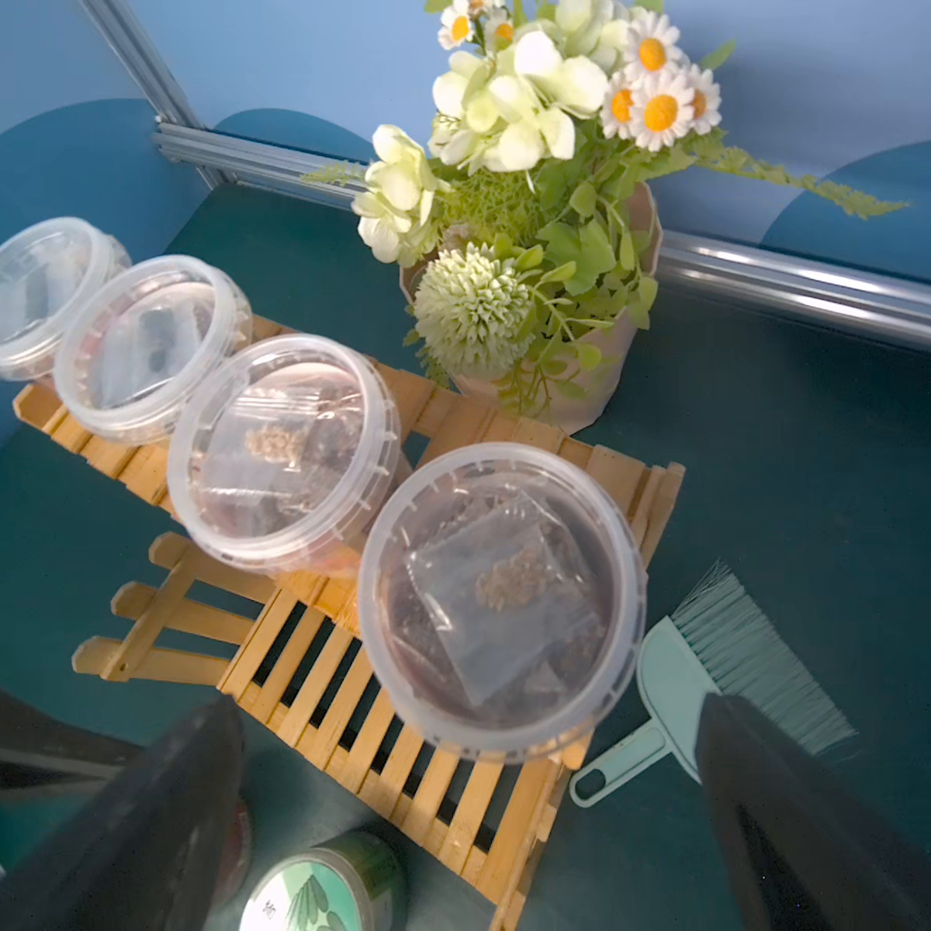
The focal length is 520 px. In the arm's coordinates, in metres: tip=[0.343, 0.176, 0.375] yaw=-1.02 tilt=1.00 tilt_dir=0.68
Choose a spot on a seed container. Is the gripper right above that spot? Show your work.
Seed container: pixel (503, 597)
Spot straight below the gripper: (481, 739)
Offset right in the image ~ 0.005 m
Offset up in the image ~ 0.029 m
Image right, in the arm's axes = (cos(yaw), sin(yaw)) = (cos(-1.02), sin(-1.02)) = (0.523, -0.852)
Image up, in the arm's axes = (-sin(yaw), cos(yaw)) = (0.852, 0.523)
Move = offset right * image right + offset up * image up = 0.005 * (0.523, -0.852) + 0.029 * (0.852, 0.523) = (0.027, 0.011) m
Goal = tip + move = (0.343, 0.176) + (0.027, 0.011) = (0.370, 0.187) m
Length of the move = sqrt(0.027**2 + 0.011**2) = 0.029 m
Lined up (within 0.02 m)? 0.029 >= 0.02, so no
